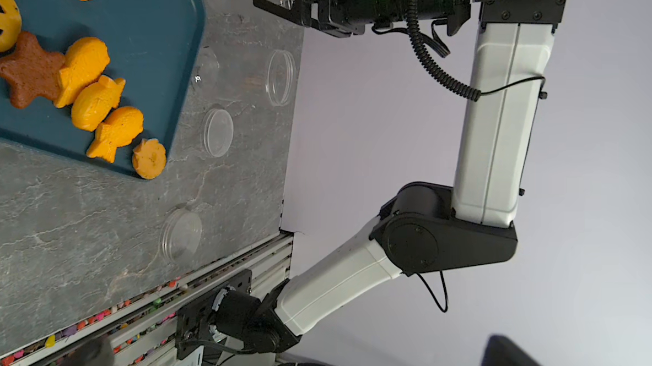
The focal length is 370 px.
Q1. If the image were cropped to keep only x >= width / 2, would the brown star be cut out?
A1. yes

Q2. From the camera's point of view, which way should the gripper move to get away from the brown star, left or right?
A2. right

